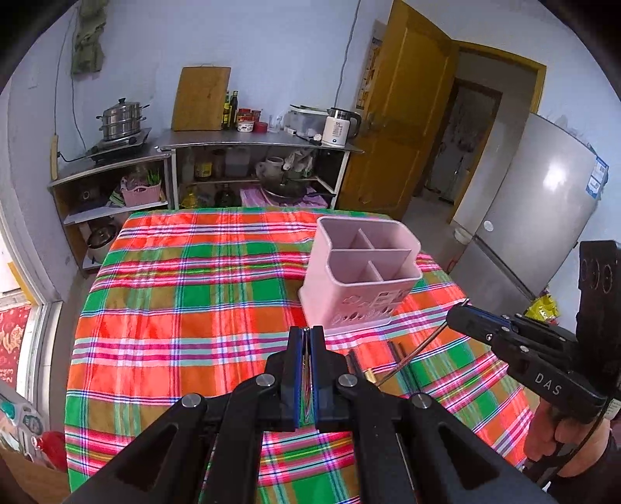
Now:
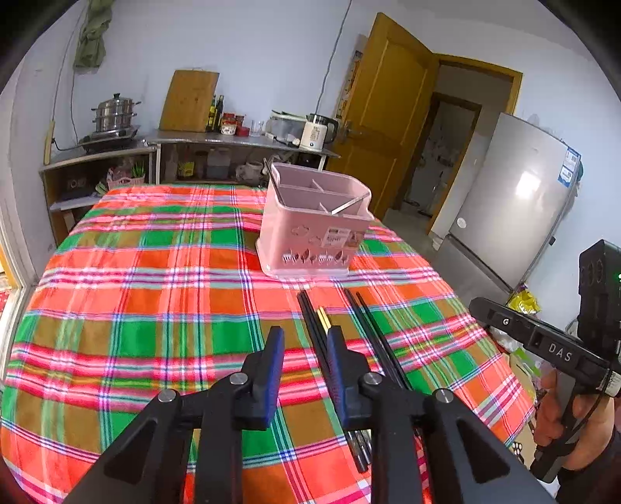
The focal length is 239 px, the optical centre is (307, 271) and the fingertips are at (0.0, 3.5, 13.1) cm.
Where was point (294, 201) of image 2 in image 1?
[344, 264]
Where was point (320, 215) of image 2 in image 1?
[373, 285]
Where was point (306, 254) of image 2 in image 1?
[355, 314]
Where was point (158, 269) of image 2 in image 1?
[203, 339]
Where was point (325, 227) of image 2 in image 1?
[375, 293]
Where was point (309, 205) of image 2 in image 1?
[360, 267]
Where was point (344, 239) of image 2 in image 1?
[392, 298]
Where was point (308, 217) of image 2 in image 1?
[361, 288]
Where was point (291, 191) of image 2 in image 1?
[341, 254]
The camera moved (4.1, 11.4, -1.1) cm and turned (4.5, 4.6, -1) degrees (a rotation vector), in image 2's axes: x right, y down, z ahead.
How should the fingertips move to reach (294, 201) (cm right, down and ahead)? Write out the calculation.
Match in image 1: (344, 264)
Lens distortion: small
Corrected for the turn = (344, 264) rotated by (-4.5, -4.6, 1) degrees = (325, 283)
Disparity in y = 283 − 201 = 82 px
Pixels from centre = 283 − 271 = 12 px
Depth = (focal length × move down − pixels from centre × move ahead) / disparity = (239 × 11.4 − 12 × (-1.1)) / 82 = (2724.6 − (-13.2)) / 82 = 2737.8 / 82 = 33.4 cm
Right of the camera ≈ -1.9 cm
Down from the camera ≈ -10.0 cm
From the fingertips = (right, down, depth) − fingertips = (-1.9, -10.0, 33.4) − (0.0, 3.5, 13.1) = (-1.9, -13.5, 20.3) cm
Between the fingers? no
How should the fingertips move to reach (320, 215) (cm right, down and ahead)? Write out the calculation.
Match in image 1: (373, 285)
Lens distortion: small
Corrected for the turn = (373, 285) rotated by (-4.5, -4.6, 1) degrees = (353, 305)
Disparity in y = 305 − 215 = 90 px
Pixels from centre = 305 − 271 = 34 px
Depth = (focal length × move down − pixels from centre × move ahead) / disparity = (239 × 11.4 − 34 × (-1.1)) / 90 = (2724.6 − (-37.4)) / 90 = 2762 / 90 = 30.7 cm
Right of the camera = (x − centre x) × depth / focal length = (320 − 307) × 30.7 / 239 = 1.7 cm
Down from the camera = (y − centre y) × depth / focal length = (215 − 271) × 30.7 / 239 = -7.2 cm
From the fingertips = (right, down, depth) − fingertips = (1.7, -7.2, 30.7) − (0.0, 3.5, 13.1) = (1.7, -10.7, 17.6) cm
Between the fingers? no
